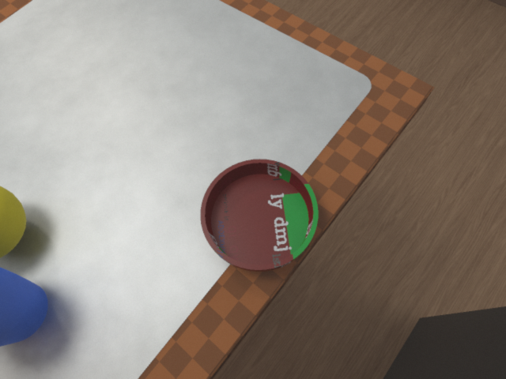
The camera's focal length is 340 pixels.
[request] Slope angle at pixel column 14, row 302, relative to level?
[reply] 85°
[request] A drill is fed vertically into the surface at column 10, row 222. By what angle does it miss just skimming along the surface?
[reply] 7°
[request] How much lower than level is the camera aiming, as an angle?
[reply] 66°
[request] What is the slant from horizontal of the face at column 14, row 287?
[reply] 85°
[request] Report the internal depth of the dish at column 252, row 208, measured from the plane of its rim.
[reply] 1.8 cm
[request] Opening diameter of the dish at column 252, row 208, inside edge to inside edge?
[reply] 8.7 cm
